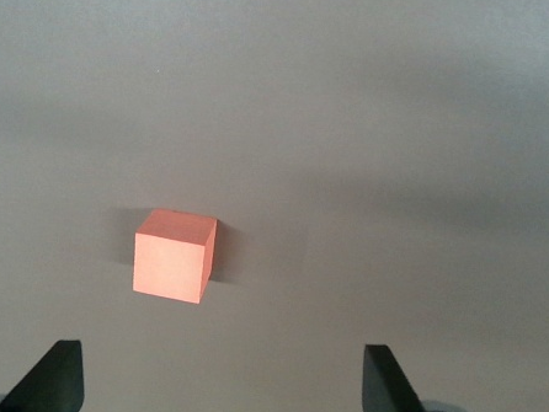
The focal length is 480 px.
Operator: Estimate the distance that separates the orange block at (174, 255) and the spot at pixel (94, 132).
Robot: 14.1 cm
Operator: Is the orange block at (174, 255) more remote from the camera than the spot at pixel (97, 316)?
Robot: no
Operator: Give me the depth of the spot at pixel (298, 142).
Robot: 43.1 cm
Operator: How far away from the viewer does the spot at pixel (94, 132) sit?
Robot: 43.8 cm
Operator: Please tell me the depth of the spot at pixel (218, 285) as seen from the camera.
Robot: 49.3 cm
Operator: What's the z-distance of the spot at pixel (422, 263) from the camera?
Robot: 47.0 cm
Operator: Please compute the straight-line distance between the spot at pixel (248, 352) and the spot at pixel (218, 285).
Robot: 8.7 cm
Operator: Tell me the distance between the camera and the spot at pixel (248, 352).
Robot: 52.2 cm
